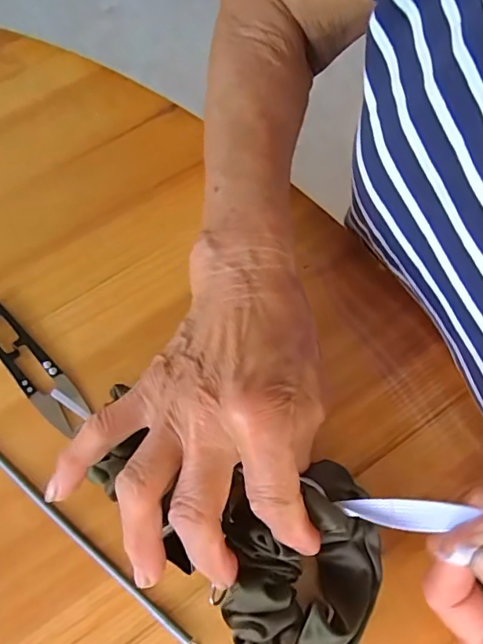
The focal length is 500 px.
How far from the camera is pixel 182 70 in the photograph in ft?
4.972

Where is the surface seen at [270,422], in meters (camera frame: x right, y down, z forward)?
(0.011, 0.037, 0.178)

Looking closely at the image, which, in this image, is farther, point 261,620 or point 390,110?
point 390,110

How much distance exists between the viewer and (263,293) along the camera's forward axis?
21.2cm

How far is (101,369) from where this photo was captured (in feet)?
0.949

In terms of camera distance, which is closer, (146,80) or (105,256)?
(105,256)

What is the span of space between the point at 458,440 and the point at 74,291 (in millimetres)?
237

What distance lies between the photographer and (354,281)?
306mm

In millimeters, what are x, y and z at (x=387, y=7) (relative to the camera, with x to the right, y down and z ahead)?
(65, -135, 237)

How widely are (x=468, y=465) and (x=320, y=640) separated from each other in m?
0.122

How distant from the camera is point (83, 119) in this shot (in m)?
0.367

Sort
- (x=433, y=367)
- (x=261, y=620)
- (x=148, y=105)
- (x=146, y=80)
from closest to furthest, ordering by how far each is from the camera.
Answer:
(x=261, y=620), (x=433, y=367), (x=148, y=105), (x=146, y=80)

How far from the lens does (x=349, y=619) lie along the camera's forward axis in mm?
197

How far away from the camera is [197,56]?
1.516 metres

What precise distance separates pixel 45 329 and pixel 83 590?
5.79 inches

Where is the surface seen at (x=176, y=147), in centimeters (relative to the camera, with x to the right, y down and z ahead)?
(-4.2, -11.2, 35.1)

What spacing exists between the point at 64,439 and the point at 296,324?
0.482 feet

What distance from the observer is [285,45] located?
28.8 centimetres

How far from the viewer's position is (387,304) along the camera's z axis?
0.979ft

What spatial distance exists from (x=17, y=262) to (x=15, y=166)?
76mm

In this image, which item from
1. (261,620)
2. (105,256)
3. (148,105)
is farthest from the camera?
(148,105)

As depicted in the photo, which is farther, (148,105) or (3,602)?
(148,105)

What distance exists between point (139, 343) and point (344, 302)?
0.406 ft
